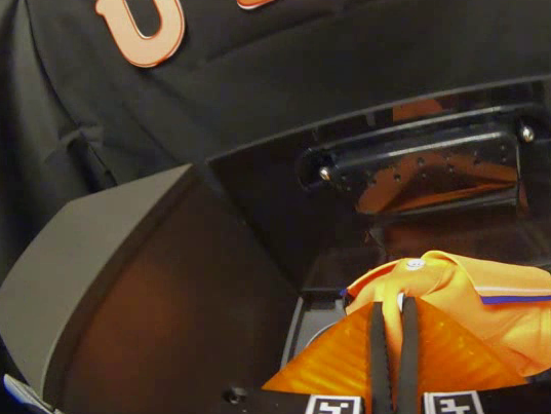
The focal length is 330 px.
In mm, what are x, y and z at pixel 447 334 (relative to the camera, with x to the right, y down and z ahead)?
(60, 59, 106)

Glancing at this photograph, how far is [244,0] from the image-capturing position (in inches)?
22.14

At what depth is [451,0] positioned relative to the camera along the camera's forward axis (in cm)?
42.8

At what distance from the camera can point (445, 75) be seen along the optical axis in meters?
0.541

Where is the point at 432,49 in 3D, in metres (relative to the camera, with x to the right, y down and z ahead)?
(0.284, -0.348, 0.514)

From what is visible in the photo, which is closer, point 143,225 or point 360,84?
point 143,225

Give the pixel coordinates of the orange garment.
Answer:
(481, 300)

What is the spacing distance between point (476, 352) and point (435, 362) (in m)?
0.016

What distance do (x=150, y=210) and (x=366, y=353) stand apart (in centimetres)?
27.6

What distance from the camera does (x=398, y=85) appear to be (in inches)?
23.35

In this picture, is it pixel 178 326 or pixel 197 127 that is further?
pixel 197 127

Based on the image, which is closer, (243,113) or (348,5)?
(348,5)

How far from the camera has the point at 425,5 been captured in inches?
17.97

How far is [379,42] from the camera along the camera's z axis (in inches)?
21.37

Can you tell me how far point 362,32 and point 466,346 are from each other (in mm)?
636

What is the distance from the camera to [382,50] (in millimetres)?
553

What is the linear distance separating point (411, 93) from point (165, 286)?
597 millimetres

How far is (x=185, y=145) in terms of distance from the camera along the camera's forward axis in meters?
0.910
